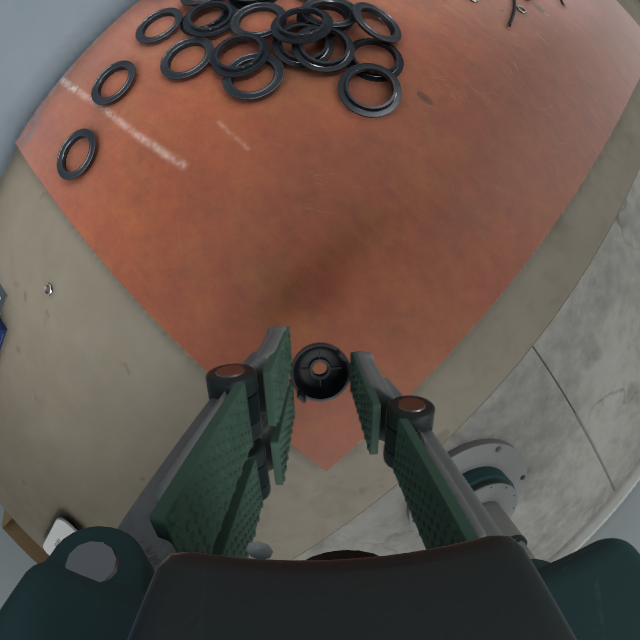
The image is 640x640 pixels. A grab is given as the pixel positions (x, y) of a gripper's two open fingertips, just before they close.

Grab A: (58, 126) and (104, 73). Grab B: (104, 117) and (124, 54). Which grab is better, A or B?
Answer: B

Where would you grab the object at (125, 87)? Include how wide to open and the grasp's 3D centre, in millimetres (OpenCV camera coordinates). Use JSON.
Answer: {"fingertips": [[90, 111], [141, 57]], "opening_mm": 78, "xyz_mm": [-215, -247, 221]}

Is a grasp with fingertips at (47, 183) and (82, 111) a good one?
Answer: No

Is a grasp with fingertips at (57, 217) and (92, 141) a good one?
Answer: No

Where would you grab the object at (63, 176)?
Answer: [[62, 188], [96, 121]]

